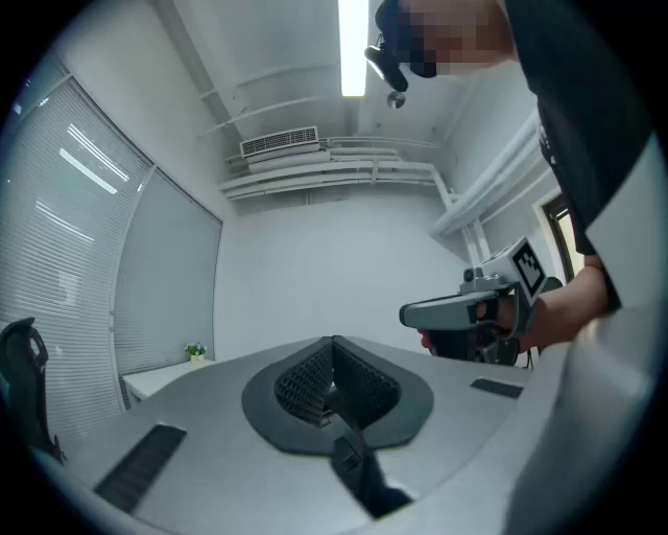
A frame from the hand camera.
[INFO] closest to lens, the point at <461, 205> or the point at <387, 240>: the point at <461, 205>
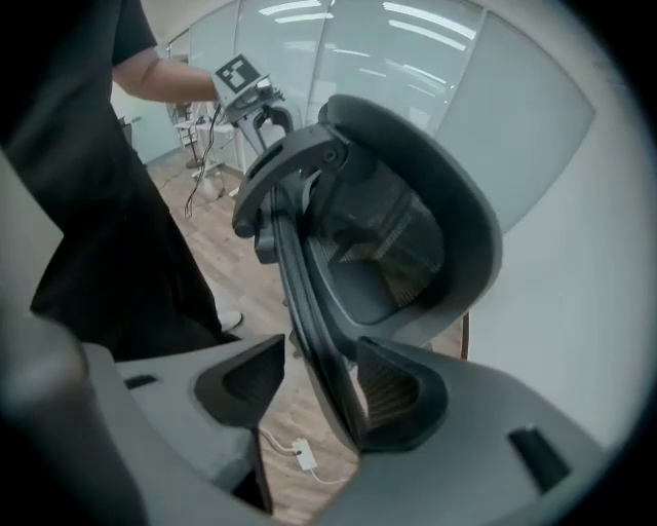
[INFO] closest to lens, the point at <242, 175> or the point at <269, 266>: the point at <269, 266>
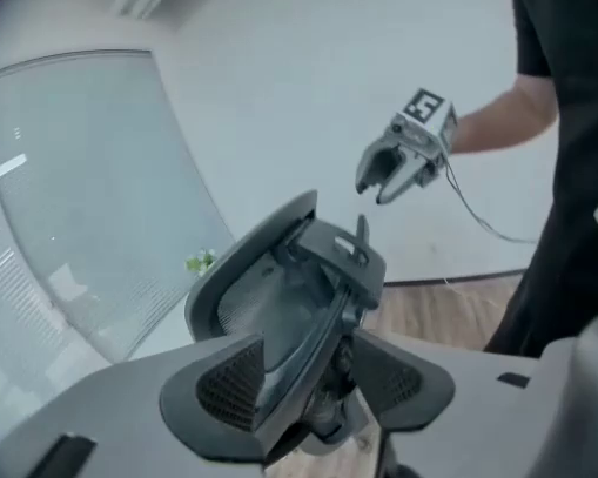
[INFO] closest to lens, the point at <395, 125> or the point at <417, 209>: the point at <395, 125>
